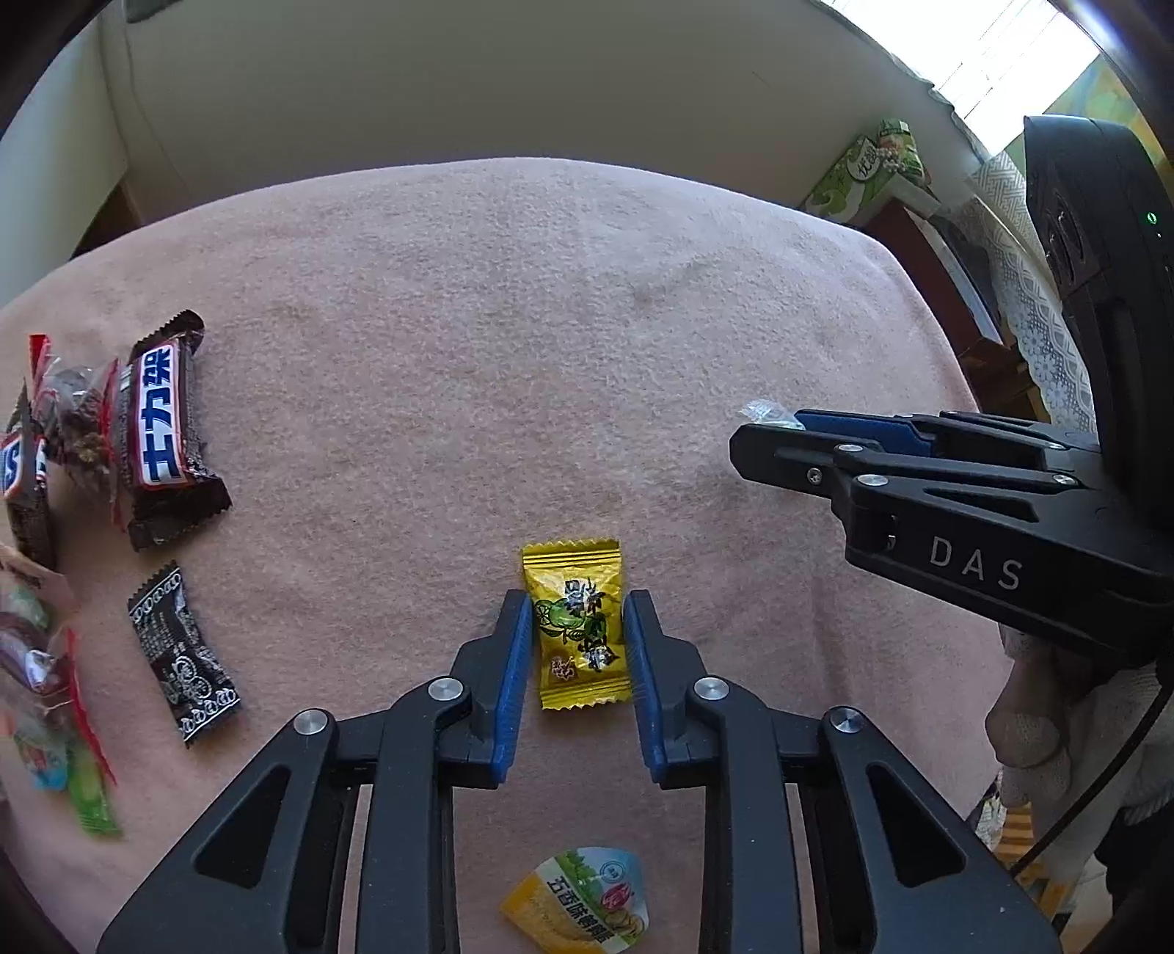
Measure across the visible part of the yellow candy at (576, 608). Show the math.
Actual span ~ 4.7 cm
Edge pixels: (569, 540), (588, 707)
Apparent span = sqrt((588 - 569)**2 + (707 - 540)**2) = 168 px
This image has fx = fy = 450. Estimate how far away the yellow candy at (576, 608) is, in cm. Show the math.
Distance = focal length * actual span / apparent span = 450 * 4.7 / 168 = 12.6 cm
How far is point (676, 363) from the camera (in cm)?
16.5
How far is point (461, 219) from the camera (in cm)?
16.3
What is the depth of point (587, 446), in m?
0.144
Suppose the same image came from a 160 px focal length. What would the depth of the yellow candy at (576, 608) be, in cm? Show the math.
Distance = focal length * actual span / apparent span = 160 * 4.7 / 168 = 4.5 cm
